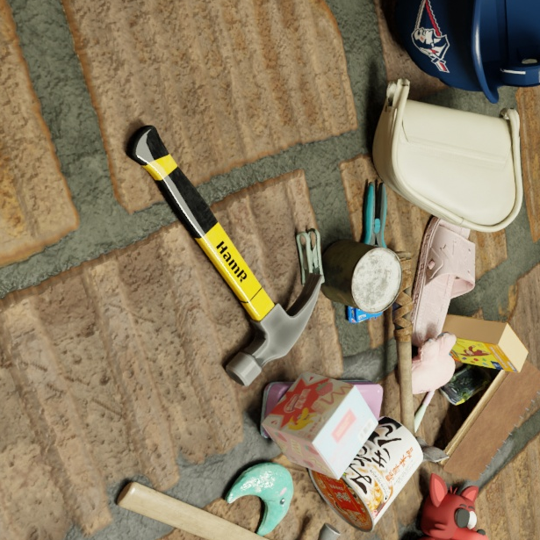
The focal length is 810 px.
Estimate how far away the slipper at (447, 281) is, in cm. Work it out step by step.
Opposite edges: (442, 219), (420, 346)
Actual size across the line of sight ≈ 20.1 cm
Size in the image = √((442 − 420)² + (346 − 219)²) = 129 px
Depth = focal length × actual size / size in the image = 810 × 20.1 / 129 = 126.2 cm
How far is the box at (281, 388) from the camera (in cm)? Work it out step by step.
Opposite edges: (261, 410), (380, 407)
Actual size across the line of sight ≈ 16.3 cm
Size in the image = √((380 − 261)² + (410 − 407)²) = 119 px
Depth = focal length × actual size / size in the image = 810 × 16.3 / 119 = 110.9 cm
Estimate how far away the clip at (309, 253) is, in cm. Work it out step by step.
Opposite edges: (299, 232), (305, 282)
Actual size across the line of sight ≈ 6.6 cm
Size in the image = √((305 − 299)² + (282 − 232)²) = 50 px
Depth = focal length × actual size / size in the image = 810 × 6.6 / 50 = 106.9 cm
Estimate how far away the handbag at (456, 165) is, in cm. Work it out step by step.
Opposite edges: (374, 139), (522, 180)
Actual size across the line of sight ≈ 22.3 cm
Size in the image = √((522 − 374)² + (180 − 139)²) = 154 px
Depth = focal length × actual size / size in the image = 810 × 22.3 / 154 = 117.3 cm
